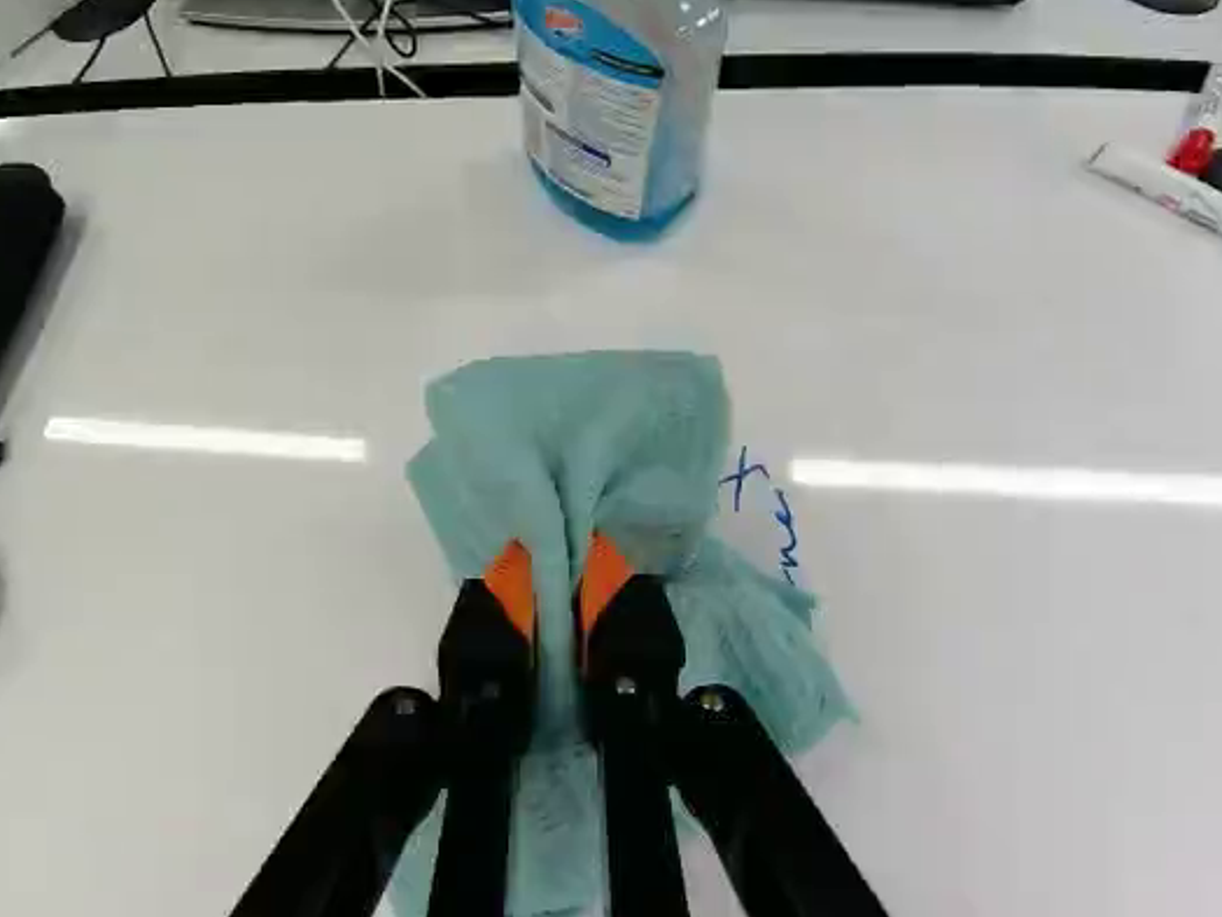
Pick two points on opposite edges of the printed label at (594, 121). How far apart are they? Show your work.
Real size: about 9.3 cm
Edges: (586, 6), (600, 208)
Apparent size = sqrt((600 - 586)^2 + (208 - 6)^2) = 202 px
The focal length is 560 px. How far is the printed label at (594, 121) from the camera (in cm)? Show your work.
Depth = focal length * real size / apparent size = 560 * 9.3 / 202 = 25.8 cm
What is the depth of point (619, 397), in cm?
16.7
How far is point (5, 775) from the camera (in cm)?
24.1
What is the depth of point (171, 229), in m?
0.358
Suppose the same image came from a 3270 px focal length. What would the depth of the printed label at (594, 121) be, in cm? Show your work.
Depth = focal length * real size / apparent size = 3270 * 9.3 / 202 = 150.5 cm
